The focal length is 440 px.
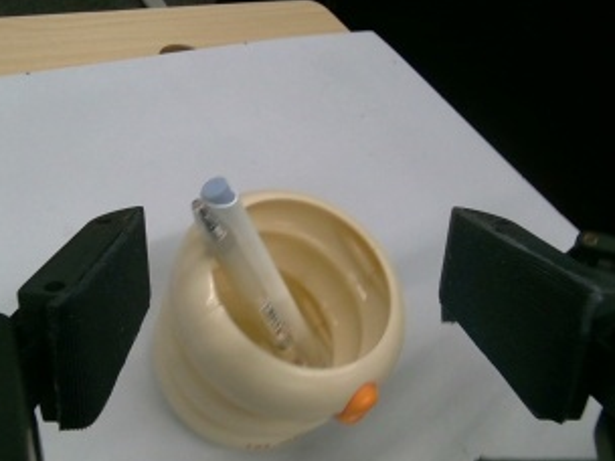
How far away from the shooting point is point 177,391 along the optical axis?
0.195 metres

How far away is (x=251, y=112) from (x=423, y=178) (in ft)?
0.552

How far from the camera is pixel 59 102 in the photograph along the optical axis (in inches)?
11.89

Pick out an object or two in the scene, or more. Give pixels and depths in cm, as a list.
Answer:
- cup (268, 373): 15.0 cm

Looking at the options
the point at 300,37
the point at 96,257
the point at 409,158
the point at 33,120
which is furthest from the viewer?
the point at 300,37

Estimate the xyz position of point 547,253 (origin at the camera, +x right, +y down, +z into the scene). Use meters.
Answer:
(0.044, 0.004, 0.084)

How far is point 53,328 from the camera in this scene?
0.065 metres

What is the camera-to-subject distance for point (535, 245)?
87 millimetres

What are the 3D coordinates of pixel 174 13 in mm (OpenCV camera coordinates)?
(-138, -227, 444)

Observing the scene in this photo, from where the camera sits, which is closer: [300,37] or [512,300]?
[512,300]

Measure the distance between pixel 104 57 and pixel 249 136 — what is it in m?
0.150

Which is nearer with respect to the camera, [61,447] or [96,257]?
[96,257]

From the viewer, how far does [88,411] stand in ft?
0.233

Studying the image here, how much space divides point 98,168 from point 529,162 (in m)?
0.659

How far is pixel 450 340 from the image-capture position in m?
0.318

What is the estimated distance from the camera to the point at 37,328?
0.218ft

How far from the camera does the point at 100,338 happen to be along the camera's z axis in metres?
0.075

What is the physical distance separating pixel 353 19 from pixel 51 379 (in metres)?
0.816
